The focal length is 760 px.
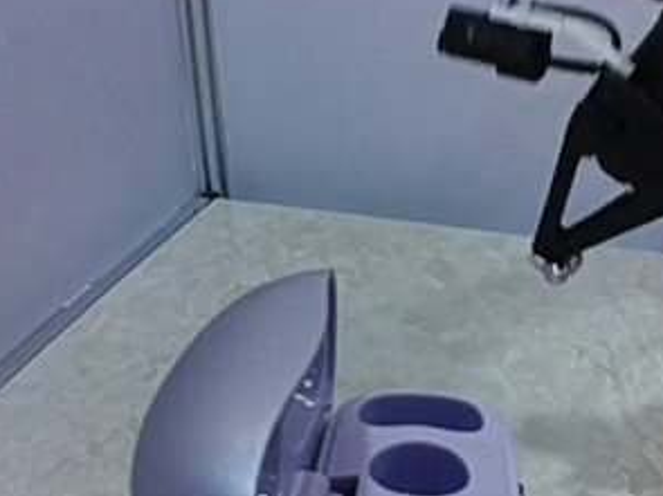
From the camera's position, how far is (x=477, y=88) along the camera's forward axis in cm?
80.7

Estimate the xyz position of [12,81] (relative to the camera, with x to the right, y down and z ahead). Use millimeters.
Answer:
(-287, -147, 635)

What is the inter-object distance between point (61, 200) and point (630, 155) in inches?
22.33

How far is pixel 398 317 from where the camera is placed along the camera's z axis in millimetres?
673

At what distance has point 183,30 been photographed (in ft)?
2.881

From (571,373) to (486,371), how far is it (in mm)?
69

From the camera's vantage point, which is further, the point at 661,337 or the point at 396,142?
the point at 396,142

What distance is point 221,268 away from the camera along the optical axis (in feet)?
2.530

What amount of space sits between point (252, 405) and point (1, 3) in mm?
637

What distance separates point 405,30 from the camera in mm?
806

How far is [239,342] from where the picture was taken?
3.43 inches

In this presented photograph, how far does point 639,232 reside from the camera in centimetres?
80.7

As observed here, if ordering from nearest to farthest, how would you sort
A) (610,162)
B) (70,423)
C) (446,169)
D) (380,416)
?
(380,416) < (610,162) < (70,423) < (446,169)

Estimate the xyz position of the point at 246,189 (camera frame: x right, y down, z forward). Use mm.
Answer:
(-111, -75, 985)

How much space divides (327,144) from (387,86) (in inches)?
4.35

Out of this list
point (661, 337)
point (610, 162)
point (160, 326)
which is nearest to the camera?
point (610, 162)

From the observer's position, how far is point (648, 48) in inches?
12.06

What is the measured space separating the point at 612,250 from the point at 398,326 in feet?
0.855

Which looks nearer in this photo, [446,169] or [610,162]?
[610,162]

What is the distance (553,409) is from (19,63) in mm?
539

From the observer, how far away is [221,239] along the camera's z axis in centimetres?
82.8

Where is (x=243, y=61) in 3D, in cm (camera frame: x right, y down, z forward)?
(-10.7, -22.3, 90.0)

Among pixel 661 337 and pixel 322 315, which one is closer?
pixel 322 315
